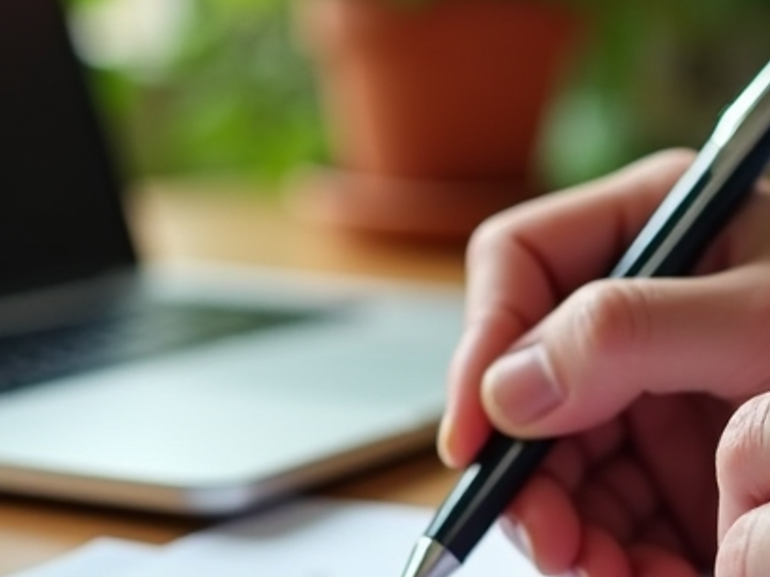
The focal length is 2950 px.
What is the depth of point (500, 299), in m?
0.722
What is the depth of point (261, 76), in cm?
134.9
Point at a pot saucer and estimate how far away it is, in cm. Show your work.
Pixel: (400, 203)
Edge pixels: (290, 200), (539, 194)
Size in pixels = √((539 - 290)² + (200 - 194)²) = 249 px
Physical size ≈ 9.5 cm
Distance = focal length × physical size / size in pixels = 2950 × 9.5 / 249 = 112.6 cm
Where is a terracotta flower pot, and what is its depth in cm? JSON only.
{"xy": [432, 100], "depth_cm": 111.8}
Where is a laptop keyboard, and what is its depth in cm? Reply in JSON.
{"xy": [29, 354], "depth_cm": 82.6}
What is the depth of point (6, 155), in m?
0.934
